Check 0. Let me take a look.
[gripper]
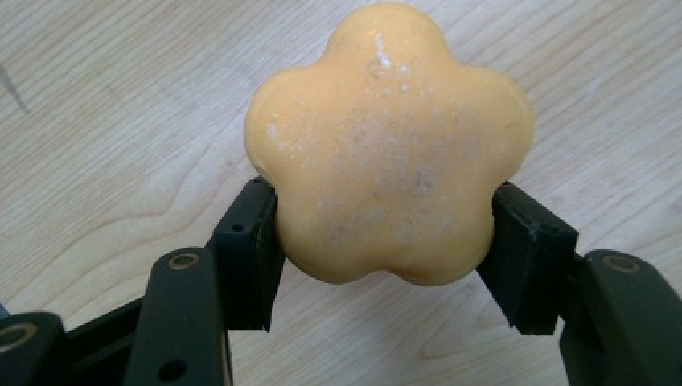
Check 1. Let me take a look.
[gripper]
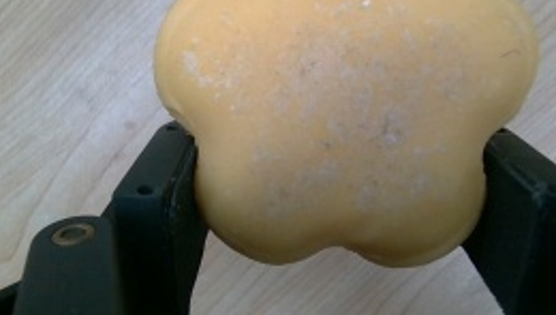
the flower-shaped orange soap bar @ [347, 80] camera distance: 3.0 inches
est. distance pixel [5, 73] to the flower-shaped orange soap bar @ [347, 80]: 5.4 inches
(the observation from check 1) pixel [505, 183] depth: 3.1 inches
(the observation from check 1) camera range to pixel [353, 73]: 3.0 inches
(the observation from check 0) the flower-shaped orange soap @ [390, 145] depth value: 3.0 inches
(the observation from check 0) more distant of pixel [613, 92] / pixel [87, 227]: Pixel [87, 227]
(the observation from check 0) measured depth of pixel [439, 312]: 5.9 inches
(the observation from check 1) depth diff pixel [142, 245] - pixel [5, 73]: -3.4 inches
